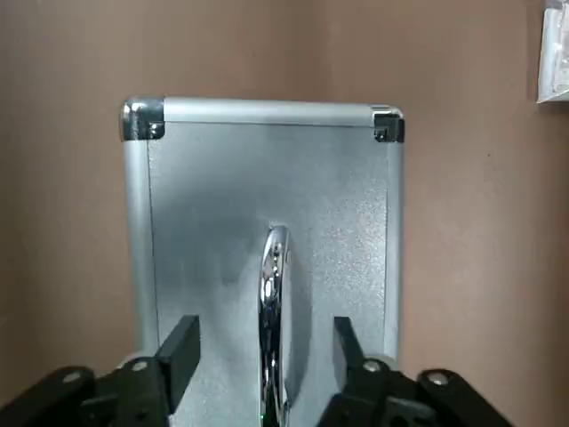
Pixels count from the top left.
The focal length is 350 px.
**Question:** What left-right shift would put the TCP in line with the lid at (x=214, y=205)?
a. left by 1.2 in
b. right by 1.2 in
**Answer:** a

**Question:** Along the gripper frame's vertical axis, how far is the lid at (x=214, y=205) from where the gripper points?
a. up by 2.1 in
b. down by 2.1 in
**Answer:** a

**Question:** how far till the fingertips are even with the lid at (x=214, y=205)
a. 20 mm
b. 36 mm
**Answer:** b

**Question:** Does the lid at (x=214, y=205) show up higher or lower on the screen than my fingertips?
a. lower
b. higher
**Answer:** b

